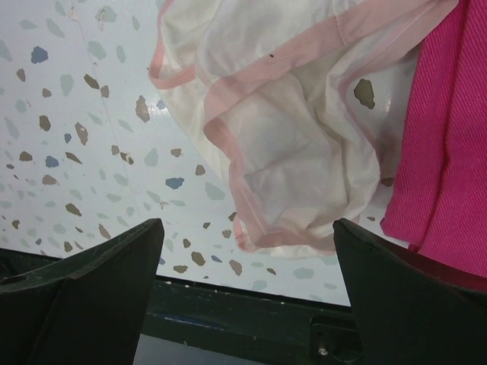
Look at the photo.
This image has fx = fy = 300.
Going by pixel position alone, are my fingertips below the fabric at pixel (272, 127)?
Yes.

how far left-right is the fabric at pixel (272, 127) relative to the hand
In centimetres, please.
It's 1.4 cm right.

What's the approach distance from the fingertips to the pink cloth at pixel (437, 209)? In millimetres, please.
Still 18 mm.

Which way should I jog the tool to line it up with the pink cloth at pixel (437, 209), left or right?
That's right.

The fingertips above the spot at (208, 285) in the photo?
Yes.

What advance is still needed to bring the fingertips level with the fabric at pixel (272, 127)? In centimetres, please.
It's 4.9 cm.

